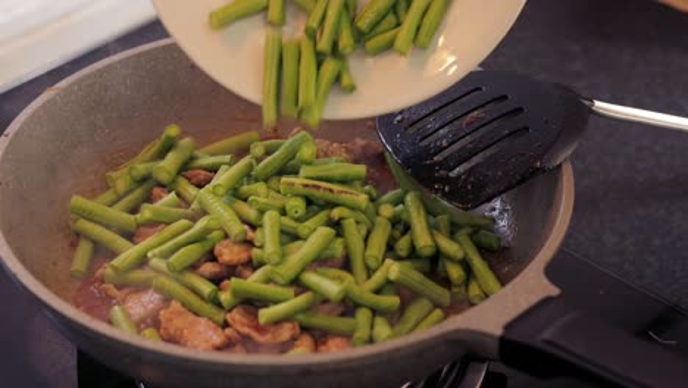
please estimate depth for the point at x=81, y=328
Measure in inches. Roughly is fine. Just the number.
20
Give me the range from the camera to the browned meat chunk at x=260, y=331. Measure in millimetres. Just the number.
570
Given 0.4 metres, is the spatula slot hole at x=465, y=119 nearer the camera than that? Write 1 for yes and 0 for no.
0
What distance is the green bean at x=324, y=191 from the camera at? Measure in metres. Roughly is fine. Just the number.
0.62
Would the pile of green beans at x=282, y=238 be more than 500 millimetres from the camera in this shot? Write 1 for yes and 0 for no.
1
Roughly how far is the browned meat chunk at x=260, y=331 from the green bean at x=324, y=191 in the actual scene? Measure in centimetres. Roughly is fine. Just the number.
8
